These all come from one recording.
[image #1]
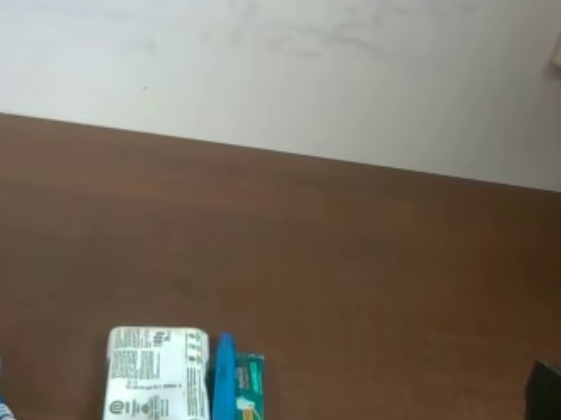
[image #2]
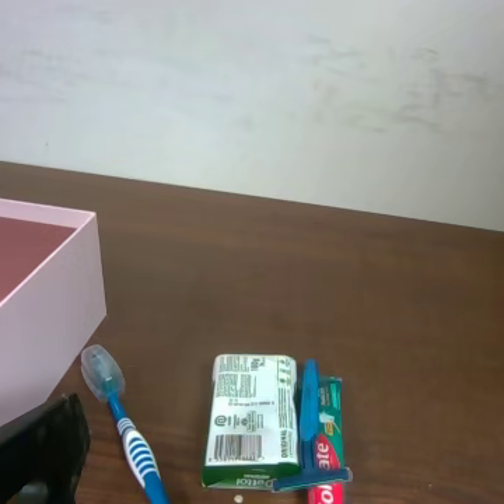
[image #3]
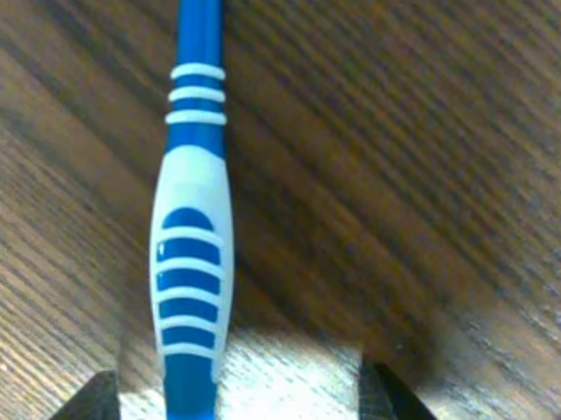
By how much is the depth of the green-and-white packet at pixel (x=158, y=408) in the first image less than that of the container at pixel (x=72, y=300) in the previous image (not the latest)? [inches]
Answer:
1.7 in
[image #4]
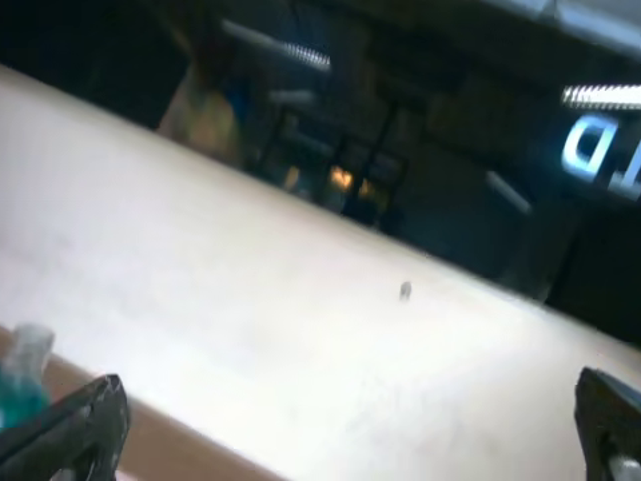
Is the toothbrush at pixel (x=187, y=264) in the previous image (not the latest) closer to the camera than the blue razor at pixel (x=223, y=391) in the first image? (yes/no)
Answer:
yes
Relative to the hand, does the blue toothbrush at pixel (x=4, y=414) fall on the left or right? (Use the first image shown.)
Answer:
left
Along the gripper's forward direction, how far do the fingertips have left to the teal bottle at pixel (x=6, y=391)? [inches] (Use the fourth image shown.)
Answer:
7.1 in
